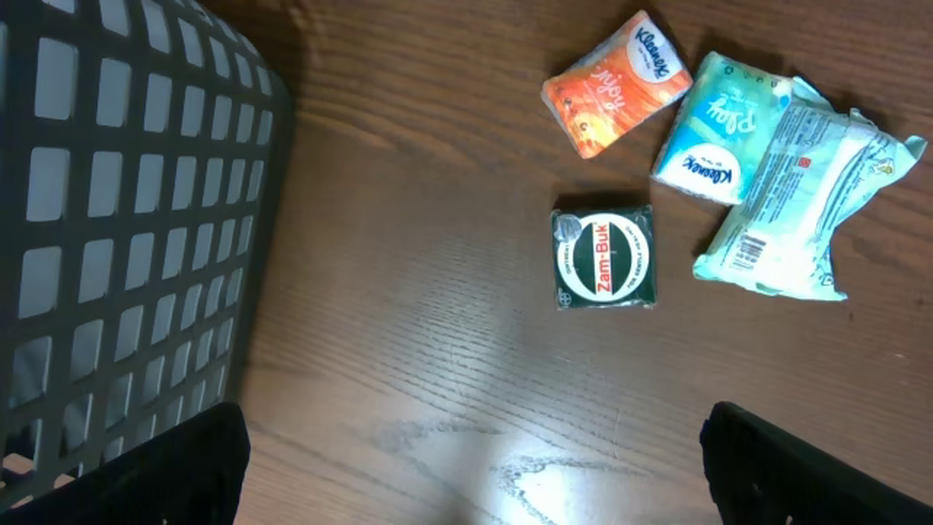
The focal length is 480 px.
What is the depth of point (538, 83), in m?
0.31
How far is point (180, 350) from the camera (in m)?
0.27
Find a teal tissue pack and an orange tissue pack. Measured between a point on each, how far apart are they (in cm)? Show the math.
Teal tissue pack: at (722, 123), depth ≈ 26.7 cm
Orange tissue pack: at (615, 85), depth ≈ 26.9 cm
Difference across the image ≈ 6.4 cm
Depth difference = 26.9 − 26.7 = 0.2 cm
Straight-line distance = √(difference across the image² + depth difference²) = √(6.4² + 0.2²) = 6.4 cm
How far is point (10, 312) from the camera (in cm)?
15.9
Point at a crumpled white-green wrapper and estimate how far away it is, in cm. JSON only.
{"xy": [802, 197], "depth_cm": 25.9}
